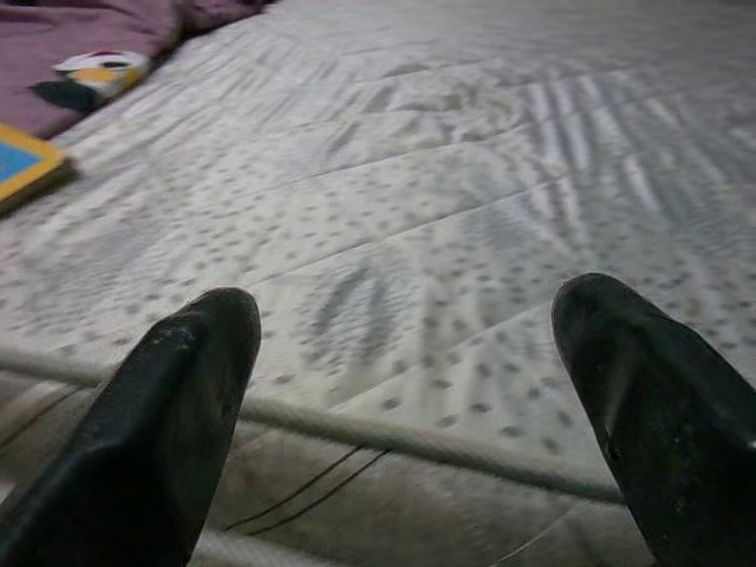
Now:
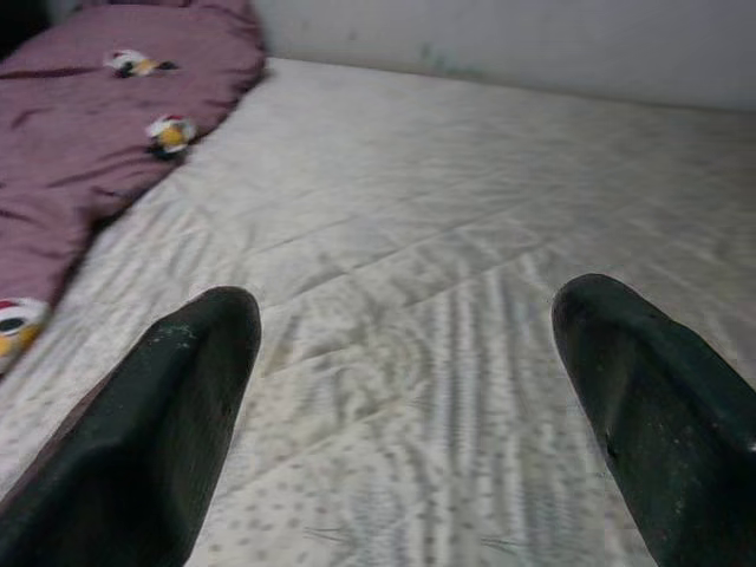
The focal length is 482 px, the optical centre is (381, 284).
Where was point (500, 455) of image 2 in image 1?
[618, 166]
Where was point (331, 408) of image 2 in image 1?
[436, 132]
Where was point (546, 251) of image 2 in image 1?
[636, 69]
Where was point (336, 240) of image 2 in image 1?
[421, 52]
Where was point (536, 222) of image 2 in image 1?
[622, 55]
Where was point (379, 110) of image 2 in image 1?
out of view
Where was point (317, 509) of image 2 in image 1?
[434, 182]
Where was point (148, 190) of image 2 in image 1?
[233, 22]
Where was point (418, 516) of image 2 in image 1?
[541, 191]
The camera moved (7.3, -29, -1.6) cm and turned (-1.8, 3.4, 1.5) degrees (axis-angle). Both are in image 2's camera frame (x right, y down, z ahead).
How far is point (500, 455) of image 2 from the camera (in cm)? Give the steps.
In image 1: (618, 166)
Lens distortion: small
Corrected for the turn = (618, 166) rotated by (1.8, -3.4, -1.5) degrees = (582, 147)
Disparity in y = 147 - 455 = -308 px
Pixels from centre = 147 - 284 = -137 px
Depth = (focal length * move down - pixels from centre * move ahead) / disparity = (482 * (-29) - (-137) * (-1.6)) / (-308) = (-13978 - 219.2) / (-308) = -14197.2 / (-308) = 46.1 cm
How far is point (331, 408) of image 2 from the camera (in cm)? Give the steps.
In image 1: (436, 132)
Lens distortion: small
Corrected for the turn = (436, 132) rotated by (1.8, -3.4, -1.5) degrees = (403, 115)
Disparity in y = 115 - 408 = -293 px
Pixels from centre = 115 - 284 = -169 px
Depth = (focal length * move down - pixels from centre * move ahead) / disparity = (482 * (-29) - (-169) * (-1.6)) / (-293) = (-13978 - 270.4) / (-293) = -14248.4 / (-293) = 48.6 cm
